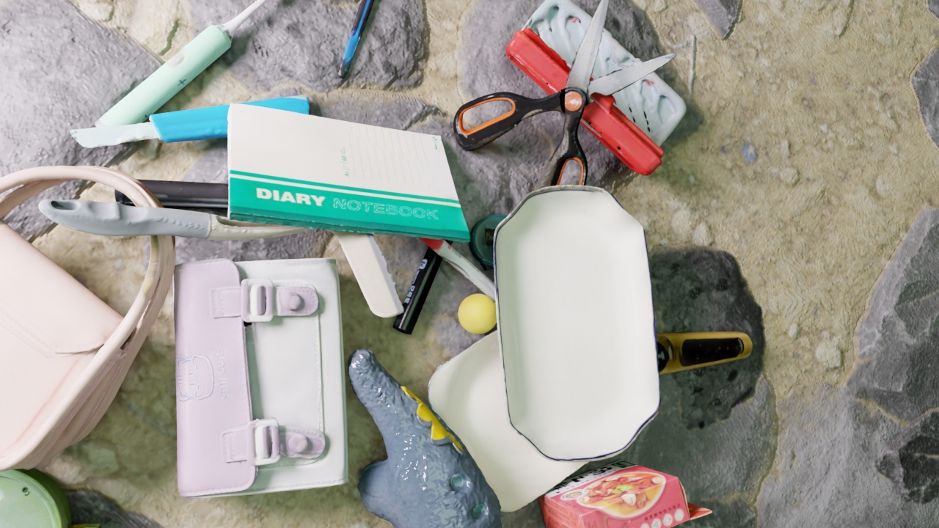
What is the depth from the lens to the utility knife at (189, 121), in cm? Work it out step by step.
Edges: (75, 140), (310, 110)
Actual size parallel to the image plane ≈ 21.9 cm
Apparent size = √((310 - 75)² + (140 - 110)²) = 237 px
Focal length ≈ 670 px
Depth = focal length · actual size / apparent size = 670 · 21.9 / 237 = 61.9 cm
